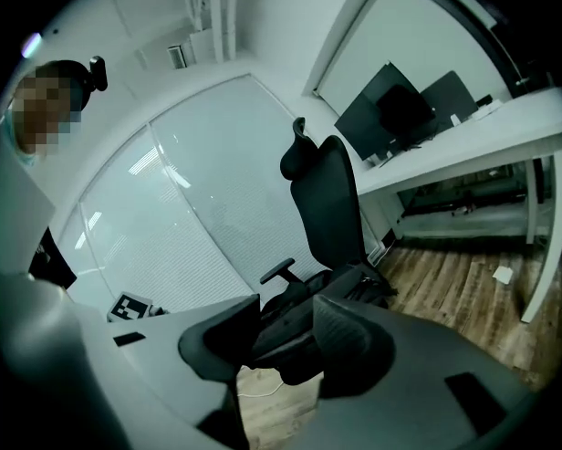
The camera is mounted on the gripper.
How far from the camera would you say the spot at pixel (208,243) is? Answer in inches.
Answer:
About 38 in
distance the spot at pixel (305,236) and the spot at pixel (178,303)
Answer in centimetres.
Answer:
About 118 cm
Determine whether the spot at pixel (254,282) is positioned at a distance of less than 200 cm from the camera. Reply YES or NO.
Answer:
YES
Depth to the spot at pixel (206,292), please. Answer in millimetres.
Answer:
About 924 mm
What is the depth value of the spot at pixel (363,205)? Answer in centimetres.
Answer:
About 121 cm
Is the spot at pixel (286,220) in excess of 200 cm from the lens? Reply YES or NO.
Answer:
NO
